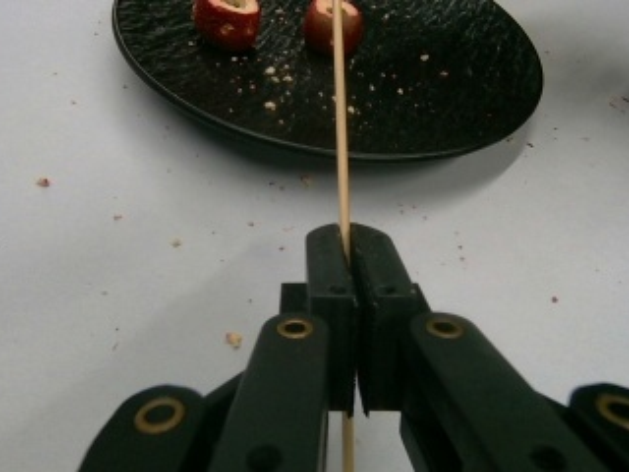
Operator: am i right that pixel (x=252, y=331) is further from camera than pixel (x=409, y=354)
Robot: yes
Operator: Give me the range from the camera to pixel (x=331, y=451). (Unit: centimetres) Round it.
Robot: 11 centimetres
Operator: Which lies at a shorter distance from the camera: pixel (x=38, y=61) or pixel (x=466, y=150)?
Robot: pixel (x=466, y=150)
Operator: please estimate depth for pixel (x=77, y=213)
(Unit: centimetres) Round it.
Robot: 15 centimetres
